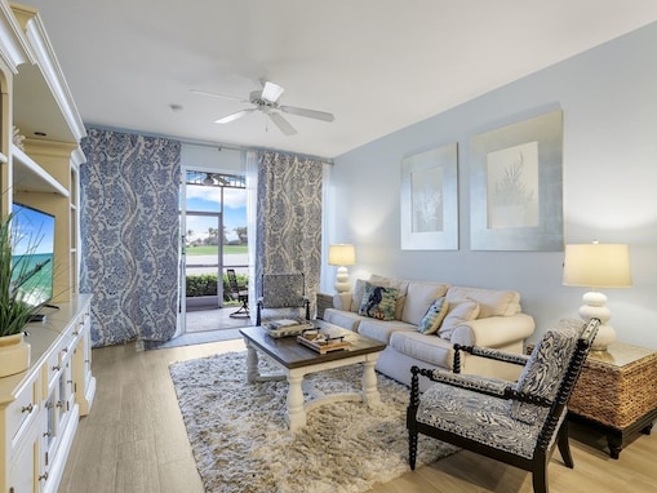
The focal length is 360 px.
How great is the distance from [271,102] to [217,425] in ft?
8.63

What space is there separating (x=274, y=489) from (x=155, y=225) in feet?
13.3

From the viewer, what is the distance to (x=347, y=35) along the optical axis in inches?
103

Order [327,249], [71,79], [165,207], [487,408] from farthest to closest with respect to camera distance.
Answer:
[327,249] → [165,207] → [71,79] → [487,408]

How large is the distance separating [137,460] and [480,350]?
2237mm

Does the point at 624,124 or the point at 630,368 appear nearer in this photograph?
the point at 630,368

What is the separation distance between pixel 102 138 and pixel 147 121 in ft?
2.23

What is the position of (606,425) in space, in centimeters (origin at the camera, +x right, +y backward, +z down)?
(173, -205, 111)

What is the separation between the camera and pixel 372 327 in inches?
141

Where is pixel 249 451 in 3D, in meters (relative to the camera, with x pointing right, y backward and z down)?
(-0.47, -2.26, 1.27)

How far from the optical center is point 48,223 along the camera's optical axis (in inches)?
109

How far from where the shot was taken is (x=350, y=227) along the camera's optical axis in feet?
19.3

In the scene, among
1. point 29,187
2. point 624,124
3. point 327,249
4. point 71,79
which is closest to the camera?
point 624,124

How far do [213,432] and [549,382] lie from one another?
83.5 inches

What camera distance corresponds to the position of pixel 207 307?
25.8 feet

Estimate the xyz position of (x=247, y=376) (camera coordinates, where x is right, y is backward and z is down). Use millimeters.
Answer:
(-724, -3355, 1191)

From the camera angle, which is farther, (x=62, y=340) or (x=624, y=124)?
(x=624, y=124)

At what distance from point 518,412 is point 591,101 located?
2.50 meters

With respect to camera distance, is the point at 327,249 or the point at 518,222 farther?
the point at 327,249

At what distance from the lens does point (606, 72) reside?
2583 mm

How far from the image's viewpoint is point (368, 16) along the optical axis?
2.40 m

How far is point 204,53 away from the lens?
9.72ft

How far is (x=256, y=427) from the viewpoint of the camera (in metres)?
2.53
